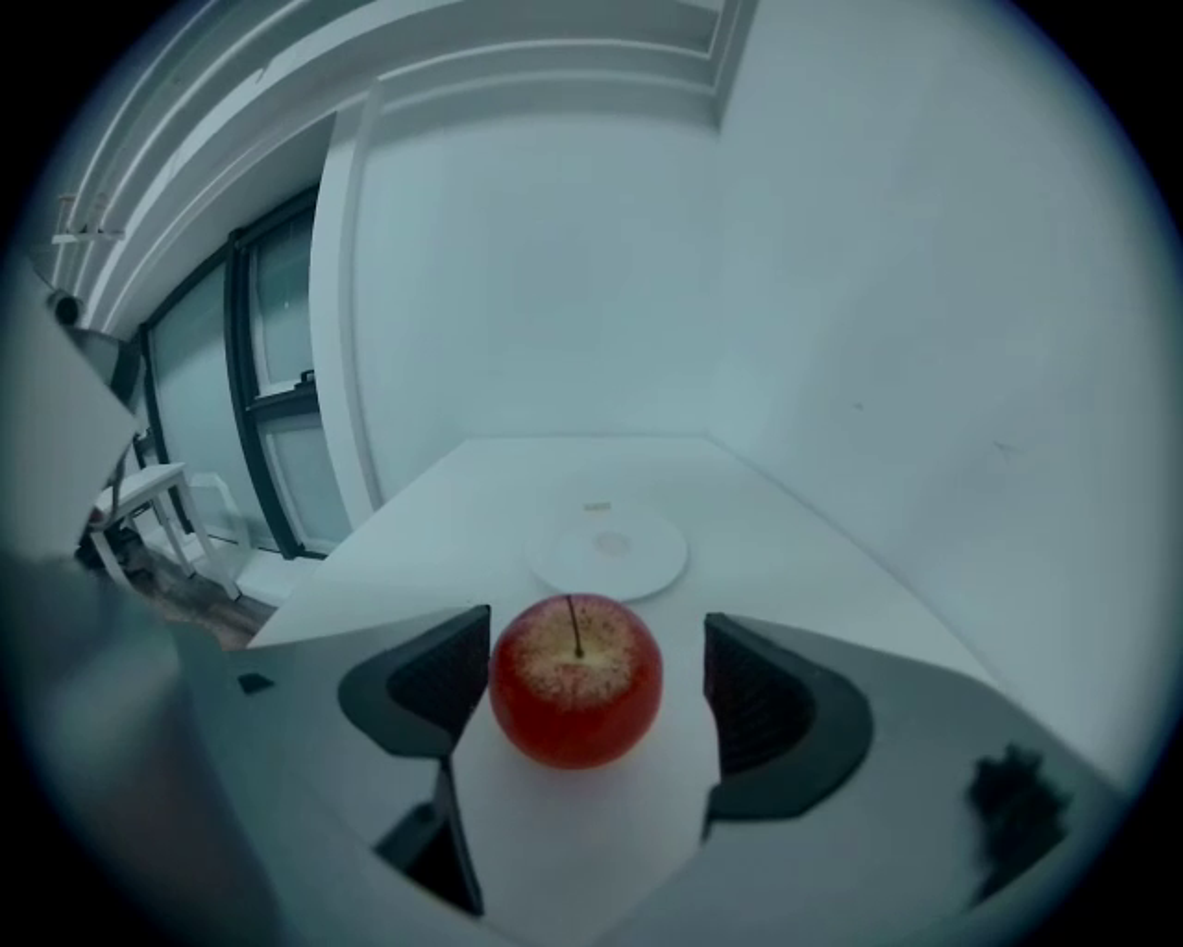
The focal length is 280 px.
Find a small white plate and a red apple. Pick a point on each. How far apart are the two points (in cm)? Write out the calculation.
Small white plate: pixel (618, 550), depth ≈ 26.9 cm
Red apple: pixel (577, 663), depth ≈ 6.2 cm
Gap in the image plane ≈ 4.0 cm
Depth gap = 26.9 - 6.2 = 20.7 cm
Distance = sqrt(gap in the image plane^2 + depth gap^2) = sqrt(4.0^2 + 20.7^2) = 21.1 cm
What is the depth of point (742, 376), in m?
0.509
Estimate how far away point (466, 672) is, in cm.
6.5
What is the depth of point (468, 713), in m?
0.065
